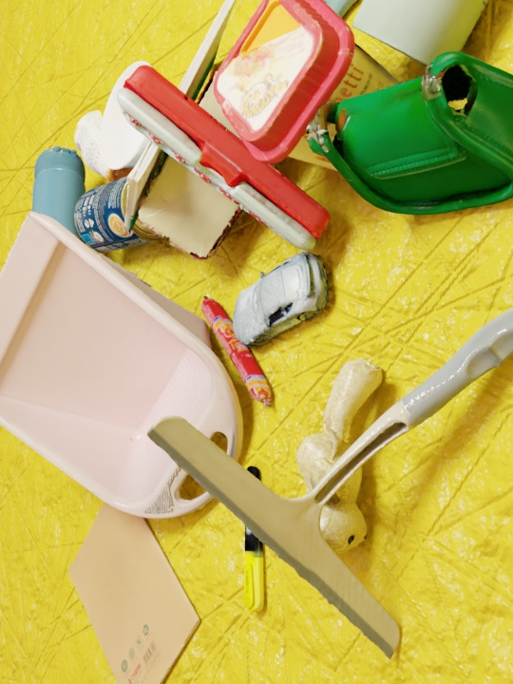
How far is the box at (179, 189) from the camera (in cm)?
79.8
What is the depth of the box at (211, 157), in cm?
72.3
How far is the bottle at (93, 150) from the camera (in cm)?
102.4
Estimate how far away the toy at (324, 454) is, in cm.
66.3
